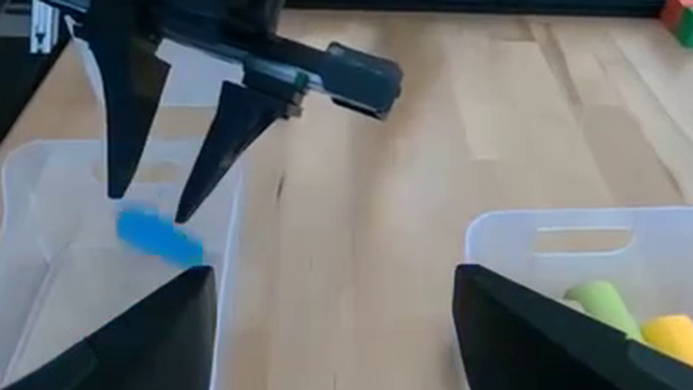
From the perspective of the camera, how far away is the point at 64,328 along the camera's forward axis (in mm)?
335

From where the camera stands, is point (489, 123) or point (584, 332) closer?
point (584, 332)

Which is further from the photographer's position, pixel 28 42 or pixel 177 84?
pixel 28 42

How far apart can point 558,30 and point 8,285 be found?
567 mm

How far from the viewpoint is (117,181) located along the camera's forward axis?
0.273 meters

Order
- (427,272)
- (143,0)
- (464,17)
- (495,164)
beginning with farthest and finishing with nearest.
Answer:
1. (464,17)
2. (495,164)
3. (427,272)
4. (143,0)

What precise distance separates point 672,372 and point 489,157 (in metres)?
0.418

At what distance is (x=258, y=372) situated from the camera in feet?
1.067

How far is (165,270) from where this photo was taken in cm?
37.2

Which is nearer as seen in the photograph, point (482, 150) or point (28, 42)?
point (482, 150)

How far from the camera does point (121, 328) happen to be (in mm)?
76

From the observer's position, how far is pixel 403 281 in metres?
0.381

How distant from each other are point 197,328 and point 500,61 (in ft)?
1.797

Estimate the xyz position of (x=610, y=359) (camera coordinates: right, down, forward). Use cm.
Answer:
(3.1, 2.0, 7.5)

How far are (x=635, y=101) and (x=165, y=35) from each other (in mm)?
438

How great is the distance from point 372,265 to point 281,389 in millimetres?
105

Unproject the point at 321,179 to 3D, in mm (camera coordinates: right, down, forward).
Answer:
(-19, -11, 448)

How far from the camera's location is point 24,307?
343 millimetres

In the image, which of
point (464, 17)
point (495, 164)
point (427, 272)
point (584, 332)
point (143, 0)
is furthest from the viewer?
point (464, 17)

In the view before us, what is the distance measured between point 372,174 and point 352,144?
0.037 m

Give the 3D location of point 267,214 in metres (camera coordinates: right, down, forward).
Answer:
(-0.057, 0.014, 0.418)

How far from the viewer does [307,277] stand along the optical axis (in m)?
0.378

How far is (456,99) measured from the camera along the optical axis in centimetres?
54.0
